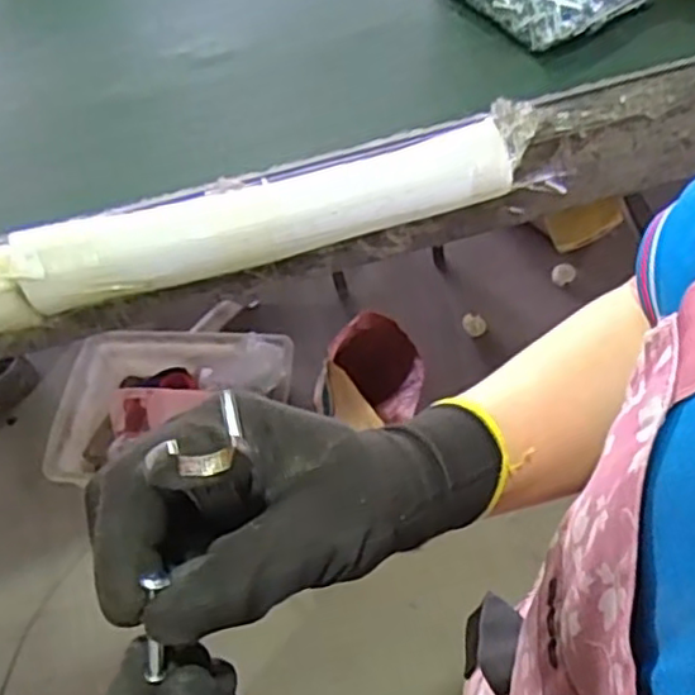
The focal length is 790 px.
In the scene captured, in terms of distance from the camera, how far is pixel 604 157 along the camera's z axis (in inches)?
33.64

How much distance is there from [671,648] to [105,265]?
710 mm

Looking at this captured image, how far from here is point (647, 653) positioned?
0.20m

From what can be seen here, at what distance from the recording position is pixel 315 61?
0.99m

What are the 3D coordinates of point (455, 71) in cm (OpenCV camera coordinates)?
(12.0, -28.5, 93.3)

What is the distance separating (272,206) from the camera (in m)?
0.82

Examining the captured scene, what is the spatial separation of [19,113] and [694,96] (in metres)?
0.75

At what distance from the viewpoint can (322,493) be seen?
0.25 metres

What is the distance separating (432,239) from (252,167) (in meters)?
0.20

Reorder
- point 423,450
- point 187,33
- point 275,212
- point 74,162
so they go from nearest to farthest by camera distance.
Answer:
1. point 423,450
2. point 275,212
3. point 74,162
4. point 187,33

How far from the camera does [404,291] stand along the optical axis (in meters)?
1.81

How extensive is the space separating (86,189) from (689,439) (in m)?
0.82

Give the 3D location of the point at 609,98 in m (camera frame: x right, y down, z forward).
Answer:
(0.263, -0.237, 0.844)

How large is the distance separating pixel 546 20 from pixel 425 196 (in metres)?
0.25

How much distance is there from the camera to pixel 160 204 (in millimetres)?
851

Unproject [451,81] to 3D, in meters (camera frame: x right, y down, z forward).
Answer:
(0.115, -0.272, 0.922)

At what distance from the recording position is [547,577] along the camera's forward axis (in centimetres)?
29.1

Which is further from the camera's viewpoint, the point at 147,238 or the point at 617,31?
the point at 617,31

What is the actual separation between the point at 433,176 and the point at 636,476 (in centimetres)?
61.1

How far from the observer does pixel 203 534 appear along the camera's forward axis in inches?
10.58

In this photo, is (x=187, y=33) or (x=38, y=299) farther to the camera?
(x=187, y=33)

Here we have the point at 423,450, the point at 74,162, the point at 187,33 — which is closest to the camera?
the point at 423,450

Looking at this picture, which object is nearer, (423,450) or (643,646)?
(643,646)
